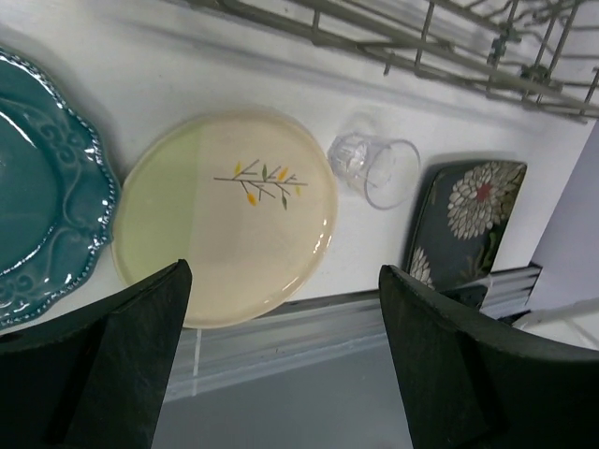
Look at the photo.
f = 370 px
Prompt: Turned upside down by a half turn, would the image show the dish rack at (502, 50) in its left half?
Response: yes

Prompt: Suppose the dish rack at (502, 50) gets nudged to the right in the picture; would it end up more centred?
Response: no

